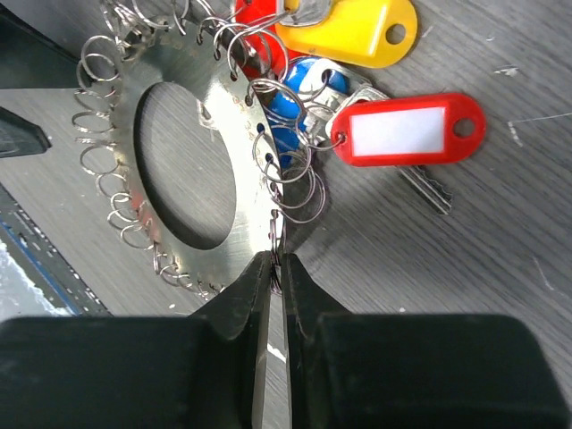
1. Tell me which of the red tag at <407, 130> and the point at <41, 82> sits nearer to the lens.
the red tag at <407, 130>
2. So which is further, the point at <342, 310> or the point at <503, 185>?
the point at <503, 185>
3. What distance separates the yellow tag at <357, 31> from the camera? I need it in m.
0.108 m
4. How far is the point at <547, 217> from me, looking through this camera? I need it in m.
0.107 m
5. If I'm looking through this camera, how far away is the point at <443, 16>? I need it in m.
0.103 m
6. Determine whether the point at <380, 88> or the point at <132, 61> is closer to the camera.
the point at <380, 88>
